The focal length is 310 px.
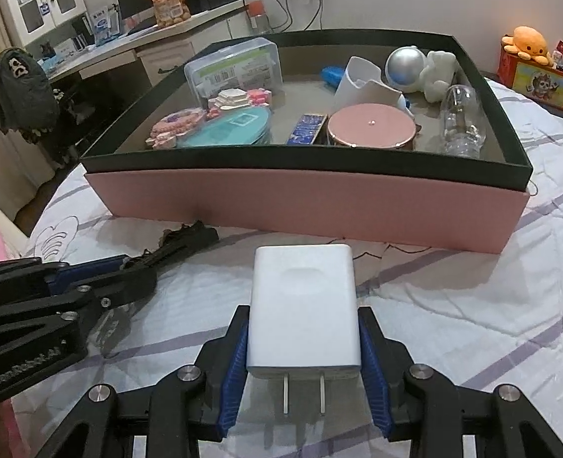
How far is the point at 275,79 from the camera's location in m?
0.286

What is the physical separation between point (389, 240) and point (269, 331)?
0.089 meters

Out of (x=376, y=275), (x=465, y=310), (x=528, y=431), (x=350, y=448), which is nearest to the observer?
(x=528, y=431)

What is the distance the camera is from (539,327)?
0.105 metres

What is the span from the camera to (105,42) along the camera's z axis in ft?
5.253

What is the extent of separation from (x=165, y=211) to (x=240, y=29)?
1.294 m

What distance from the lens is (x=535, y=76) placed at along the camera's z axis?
0.717 m

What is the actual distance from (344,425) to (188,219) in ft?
0.504

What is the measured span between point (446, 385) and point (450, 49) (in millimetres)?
316

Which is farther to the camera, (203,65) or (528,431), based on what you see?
(203,65)

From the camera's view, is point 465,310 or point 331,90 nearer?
point 465,310

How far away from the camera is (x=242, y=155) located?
146mm

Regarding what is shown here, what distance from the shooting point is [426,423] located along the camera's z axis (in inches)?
2.10

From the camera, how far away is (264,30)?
3.954 feet

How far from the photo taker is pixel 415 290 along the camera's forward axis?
0.137 meters

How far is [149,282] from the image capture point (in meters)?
0.162

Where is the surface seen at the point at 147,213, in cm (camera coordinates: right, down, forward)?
(-9.7, -1.1, 20.8)

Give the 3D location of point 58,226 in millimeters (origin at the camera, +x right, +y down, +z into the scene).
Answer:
(-212, -4, 235)

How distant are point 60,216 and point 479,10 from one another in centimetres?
143.1

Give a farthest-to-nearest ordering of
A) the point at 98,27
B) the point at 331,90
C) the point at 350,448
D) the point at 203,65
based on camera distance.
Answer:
1. the point at 98,27
2. the point at 331,90
3. the point at 203,65
4. the point at 350,448

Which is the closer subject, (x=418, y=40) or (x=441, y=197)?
(x=441, y=197)

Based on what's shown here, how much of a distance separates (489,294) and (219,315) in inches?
5.42

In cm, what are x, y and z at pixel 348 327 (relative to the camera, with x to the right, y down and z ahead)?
(2.2, 3.3, 9.8)
